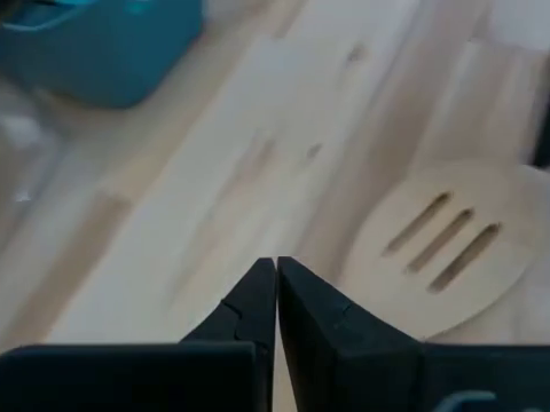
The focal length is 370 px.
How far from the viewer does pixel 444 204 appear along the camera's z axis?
0.608ft

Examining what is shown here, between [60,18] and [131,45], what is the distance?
0.047 m

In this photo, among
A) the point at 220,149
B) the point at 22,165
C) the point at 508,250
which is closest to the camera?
the point at 508,250

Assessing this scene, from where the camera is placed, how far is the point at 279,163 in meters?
0.212

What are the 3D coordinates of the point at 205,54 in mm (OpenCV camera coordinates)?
(-51, -110, 266)

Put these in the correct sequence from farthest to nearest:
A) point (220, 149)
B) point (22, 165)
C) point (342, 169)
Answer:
point (22, 165) → point (220, 149) → point (342, 169)

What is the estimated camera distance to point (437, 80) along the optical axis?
220 mm

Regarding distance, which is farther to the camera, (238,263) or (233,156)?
(233,156)

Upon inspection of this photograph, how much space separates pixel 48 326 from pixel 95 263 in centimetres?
4.0

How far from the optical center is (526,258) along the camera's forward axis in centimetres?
16.8

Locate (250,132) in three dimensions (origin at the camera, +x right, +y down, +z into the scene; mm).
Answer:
(-15, -45, 226)

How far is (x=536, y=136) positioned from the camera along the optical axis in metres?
0.137

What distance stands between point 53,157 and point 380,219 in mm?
217

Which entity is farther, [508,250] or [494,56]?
[494,56]

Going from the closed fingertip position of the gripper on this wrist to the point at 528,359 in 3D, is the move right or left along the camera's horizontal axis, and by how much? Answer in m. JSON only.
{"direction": "right", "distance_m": 0.024}

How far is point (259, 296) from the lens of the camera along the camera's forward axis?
0.078 m

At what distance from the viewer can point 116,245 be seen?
0.204m

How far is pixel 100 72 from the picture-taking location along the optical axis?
0.708 ft

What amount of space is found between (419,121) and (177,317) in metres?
0.165

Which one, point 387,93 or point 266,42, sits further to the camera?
point 266,42

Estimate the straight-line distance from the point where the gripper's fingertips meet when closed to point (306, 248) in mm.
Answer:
78

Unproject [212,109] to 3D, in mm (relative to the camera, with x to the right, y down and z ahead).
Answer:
(-41, -63, 240)

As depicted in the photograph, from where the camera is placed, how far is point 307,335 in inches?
2.90

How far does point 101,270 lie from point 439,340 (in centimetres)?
17.1

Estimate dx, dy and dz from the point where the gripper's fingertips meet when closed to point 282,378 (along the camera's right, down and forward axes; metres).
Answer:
(0.002, 0.055, 0.051)

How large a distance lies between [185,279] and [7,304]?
0.108 meters

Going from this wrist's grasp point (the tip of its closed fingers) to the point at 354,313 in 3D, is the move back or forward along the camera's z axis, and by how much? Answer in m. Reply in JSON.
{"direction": "back", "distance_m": 0.038}
